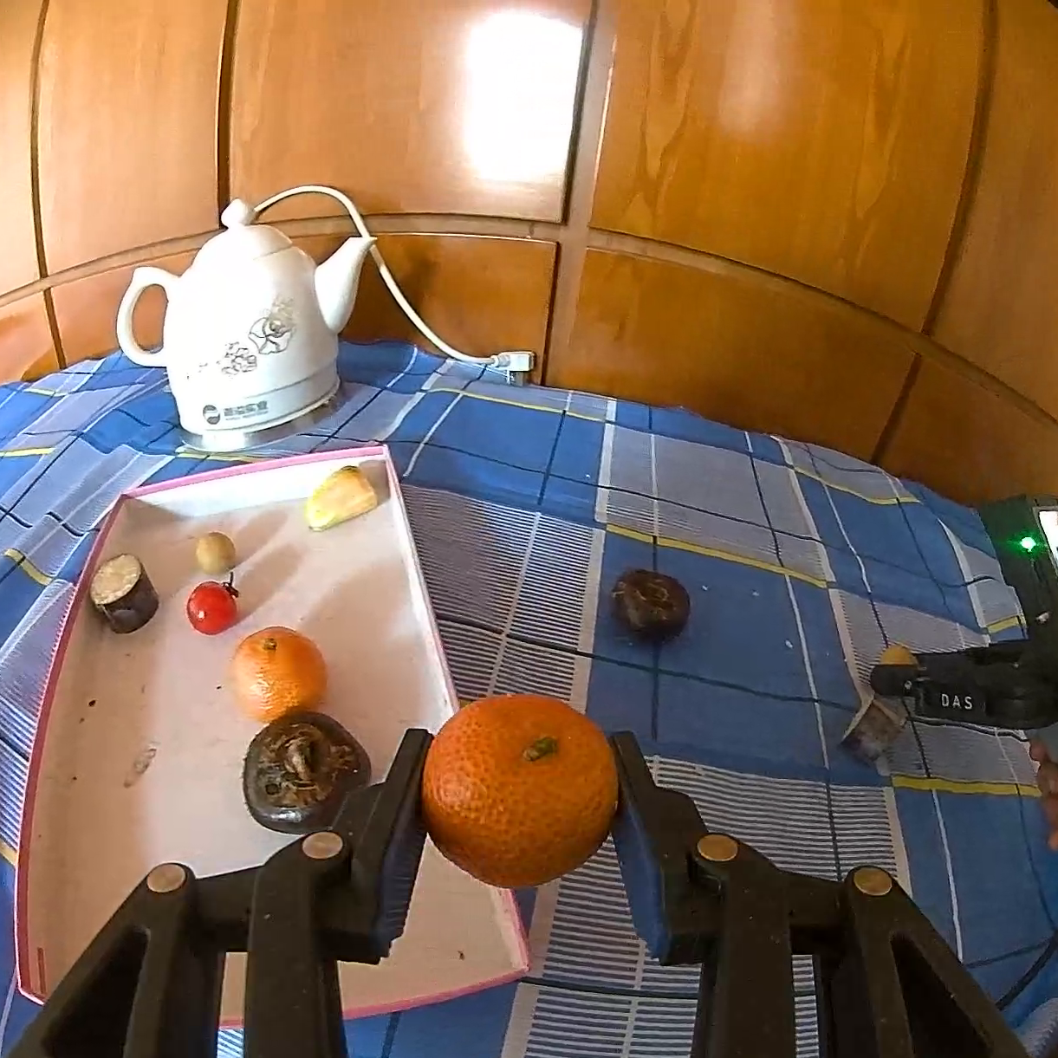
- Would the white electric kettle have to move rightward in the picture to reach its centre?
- Yes.
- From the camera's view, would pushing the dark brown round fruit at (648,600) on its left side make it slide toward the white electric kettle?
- No.
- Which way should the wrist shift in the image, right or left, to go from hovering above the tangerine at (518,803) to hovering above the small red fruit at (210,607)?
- Left.
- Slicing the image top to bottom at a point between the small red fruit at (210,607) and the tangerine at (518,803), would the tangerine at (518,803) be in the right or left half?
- Right.
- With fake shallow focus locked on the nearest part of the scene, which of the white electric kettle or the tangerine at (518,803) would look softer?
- The white electric kettle.
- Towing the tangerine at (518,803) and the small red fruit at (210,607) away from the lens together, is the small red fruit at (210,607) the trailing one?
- No.
